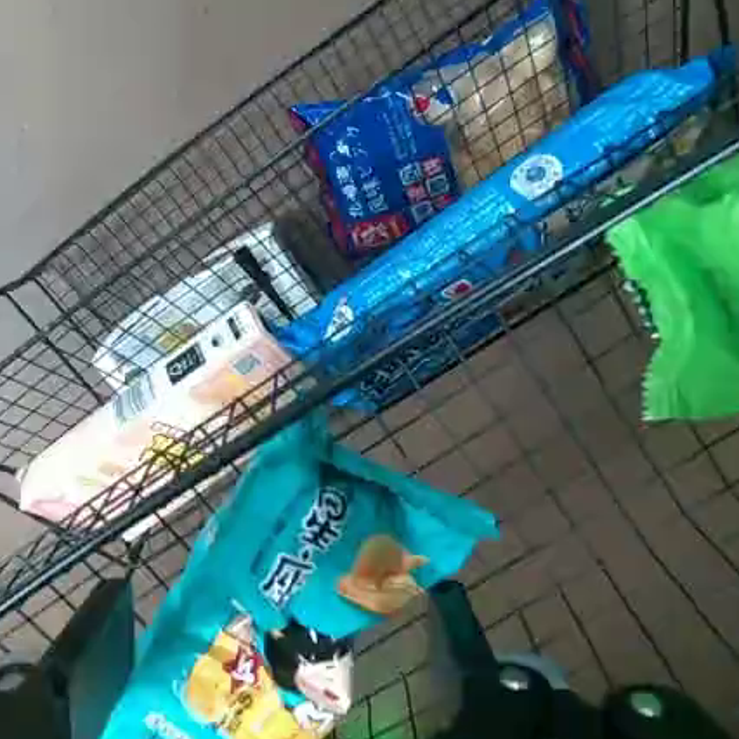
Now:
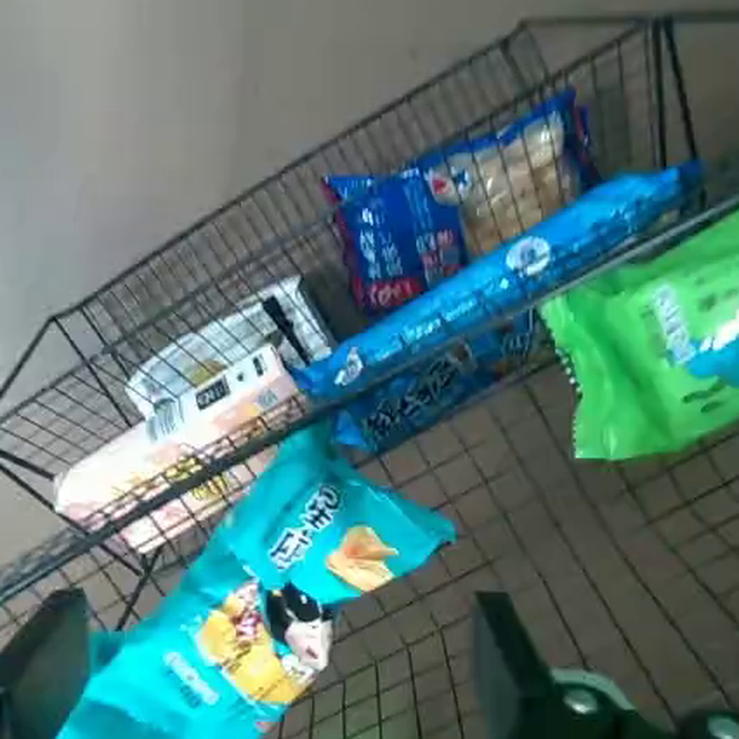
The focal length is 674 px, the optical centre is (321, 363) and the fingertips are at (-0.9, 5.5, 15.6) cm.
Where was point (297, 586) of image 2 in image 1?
[302, 622]
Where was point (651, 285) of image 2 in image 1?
out of view
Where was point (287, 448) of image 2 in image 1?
[276, 444]
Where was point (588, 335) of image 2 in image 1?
[665, 262]
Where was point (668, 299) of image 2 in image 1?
out of view
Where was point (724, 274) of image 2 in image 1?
out of view
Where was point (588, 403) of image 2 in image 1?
[666, 351]
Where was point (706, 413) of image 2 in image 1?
out of view
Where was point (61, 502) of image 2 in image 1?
[26, 499]
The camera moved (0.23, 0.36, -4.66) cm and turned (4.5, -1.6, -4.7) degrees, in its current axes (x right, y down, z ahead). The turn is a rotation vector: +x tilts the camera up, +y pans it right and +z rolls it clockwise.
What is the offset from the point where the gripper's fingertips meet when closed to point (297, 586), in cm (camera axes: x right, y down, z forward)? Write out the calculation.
In image 1: (302, 622)
Lens distortion: small
Corrected for the turn = (302, 622) rotated by (-4.5, 1.6, 4.7) degrees = (296, 683)
Shift in y = 683 - 586 = 97 px
Pixels from centre = 683 - 363 = 320 px
Depth = (focal length * move down - pixels from centre * move ahead) / shift = (674 * 0.36 - 320 * (-4.66)) / 97 = (242.64 - (-1491.2)) / 97 = 1733.84 / 97 = 17.9 cm
Right of the camera = (x - centre x) * depth / focal length = (297 - 321) * 17.9 / 674 = -0.6 cm
Down from the camera = (y - centre y) * depth / focal length = (586 - 363) * 17.9 / 674 = 5.9 cm
From the fingertips = (right, down, depth) - fingertips = (-0.6, 5.9, 17.9) - (-0.9, 5.5, 15.6) = (0.3, 0.4, 2.3) cm
Between the fingers? no
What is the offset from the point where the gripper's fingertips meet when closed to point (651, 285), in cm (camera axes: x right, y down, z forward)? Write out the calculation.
In image 1: out of view, so can't triangulate
Estimated depth ≈ 16.3 cm
Right of the camera = (x - centre x) * depth / focal length = (651 - 321) * 16.3 / 674 = 8.0 cm
Down from the camera = (y - centre y) * depth / focal length = (285 - 363) * 16.3 / 674 = -1.9 cm
From the fingertips = (right, down, depth) - fingertips = (8.0, -1.9, 16.3) - (-0.9, 5.5, 15.6) = (8.9, -7.4, 0.7) cm
Between the fingers? no
